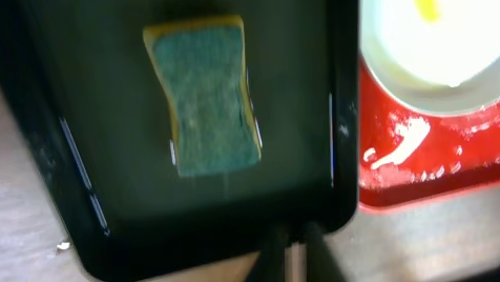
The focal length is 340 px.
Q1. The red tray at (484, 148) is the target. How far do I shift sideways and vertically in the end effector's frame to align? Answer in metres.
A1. 0.174 metres right, 0.091 metres down

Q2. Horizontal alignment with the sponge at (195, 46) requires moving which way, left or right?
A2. left

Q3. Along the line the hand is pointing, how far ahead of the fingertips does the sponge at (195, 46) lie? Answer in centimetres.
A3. approximately 11.7 centimetres

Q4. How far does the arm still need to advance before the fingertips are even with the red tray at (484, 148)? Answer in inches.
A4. approximately 8.0 inches

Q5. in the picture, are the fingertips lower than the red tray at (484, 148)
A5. yes

